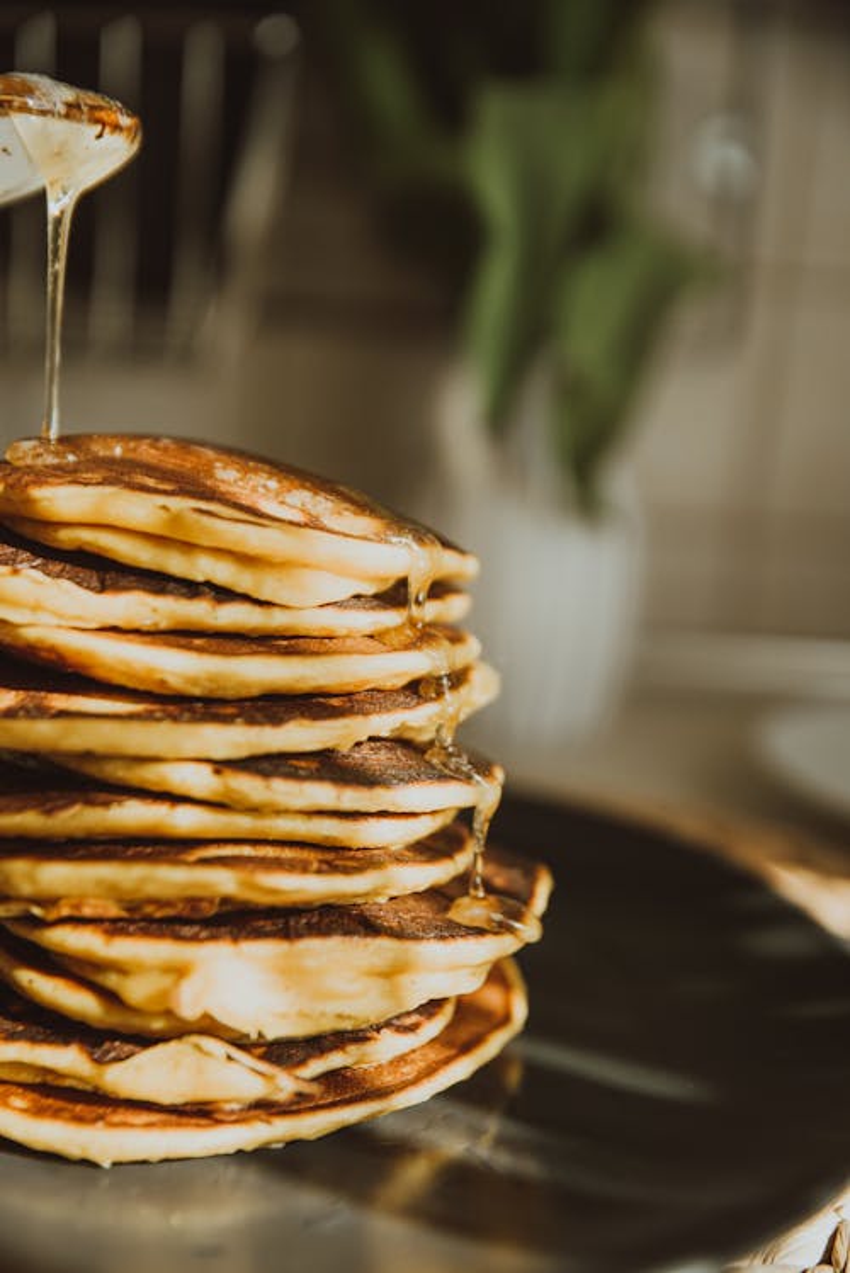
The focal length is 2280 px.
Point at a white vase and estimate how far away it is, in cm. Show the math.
Position in the image: (534, 573)
Opposite edges: (466, 376), (575, 736)
Span in pixels = √((575 - 466)² + (736 - 376)²) = 376 px
Real span ≈ 16.7 cm
Distance = focal length × real span / span in pixels = 2280 × 16.7 / 376 = 101.3 cm
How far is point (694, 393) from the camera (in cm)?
117.2
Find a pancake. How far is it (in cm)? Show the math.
Position in the image: (303, 777)
Opposite edges: (58, 757), (500, 780)
Span in pixels = √((500 - 58)² + (780 - 757)²) = 443 px
Real span ≈ 10.6 cm
Distance = focal length × real span / span in pixels = 2280 × 10.6 / 443 = 54.6 cm
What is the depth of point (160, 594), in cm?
54.8
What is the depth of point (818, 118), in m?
1.154
